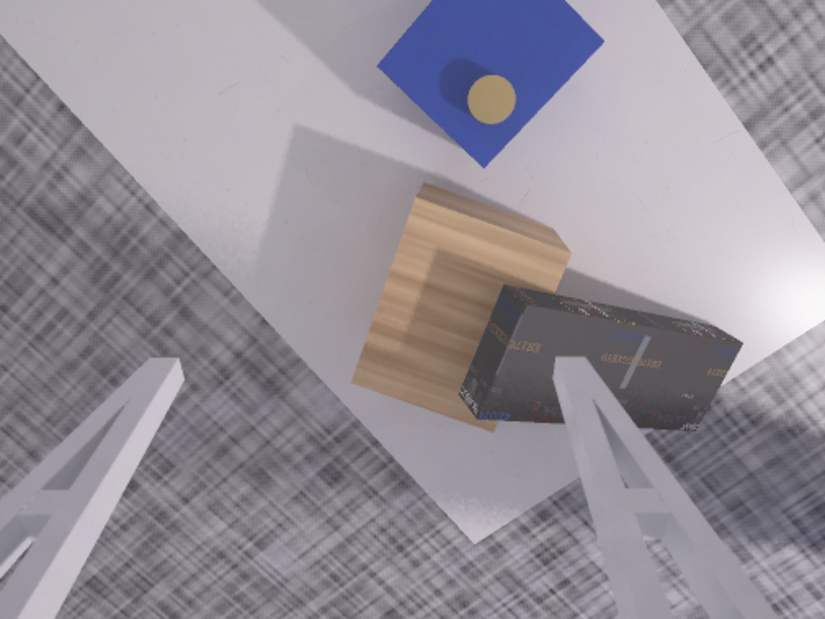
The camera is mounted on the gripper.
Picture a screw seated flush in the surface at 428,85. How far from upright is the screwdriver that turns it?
0 degrees
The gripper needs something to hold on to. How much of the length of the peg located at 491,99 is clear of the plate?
0.01 m
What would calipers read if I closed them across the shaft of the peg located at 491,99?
0.02 m
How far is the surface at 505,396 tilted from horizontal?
27 degrees
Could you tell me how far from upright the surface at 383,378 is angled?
90 degrees
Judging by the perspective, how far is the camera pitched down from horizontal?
69 degrees
